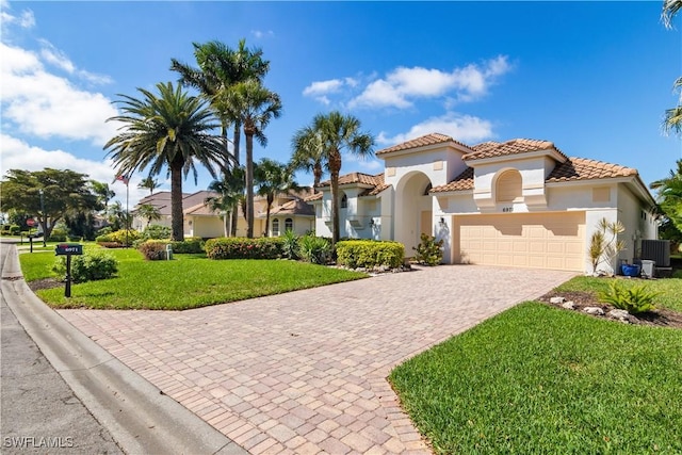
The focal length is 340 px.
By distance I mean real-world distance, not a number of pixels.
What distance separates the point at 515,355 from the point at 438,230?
14.3m

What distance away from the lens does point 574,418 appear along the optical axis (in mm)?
3238

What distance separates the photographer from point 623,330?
5.97m

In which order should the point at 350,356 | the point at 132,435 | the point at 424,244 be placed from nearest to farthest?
the point at 132,435 < the point at 350,356 < the point at 424,244

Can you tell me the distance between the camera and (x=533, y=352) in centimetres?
495

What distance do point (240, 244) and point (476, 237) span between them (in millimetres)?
13103

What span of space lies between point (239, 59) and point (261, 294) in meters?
21.1

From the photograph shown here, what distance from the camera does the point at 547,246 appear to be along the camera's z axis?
50.9 ft

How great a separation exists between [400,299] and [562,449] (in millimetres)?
6285

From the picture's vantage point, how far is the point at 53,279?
1205 centimetres

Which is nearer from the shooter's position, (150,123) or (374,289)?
(374,289)

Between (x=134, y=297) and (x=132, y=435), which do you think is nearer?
(x=132, y=435)

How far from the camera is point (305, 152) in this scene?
18.0 metres

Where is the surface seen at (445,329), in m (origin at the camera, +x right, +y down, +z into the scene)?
(1.97, 1.92, 6.36)

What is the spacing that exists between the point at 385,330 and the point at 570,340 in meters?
3.00

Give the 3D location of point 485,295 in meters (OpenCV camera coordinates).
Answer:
(4.04, 1.91, 9.48)

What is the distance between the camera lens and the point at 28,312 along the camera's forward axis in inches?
316

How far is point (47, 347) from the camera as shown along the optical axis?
5707 millimetres

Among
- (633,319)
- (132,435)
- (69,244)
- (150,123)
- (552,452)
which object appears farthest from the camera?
(150,123)

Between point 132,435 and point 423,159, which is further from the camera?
point 423,159

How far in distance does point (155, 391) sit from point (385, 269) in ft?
39.3

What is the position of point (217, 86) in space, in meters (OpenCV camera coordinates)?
(-9.37, -10.71, 25.77)

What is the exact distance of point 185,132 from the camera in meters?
24.2
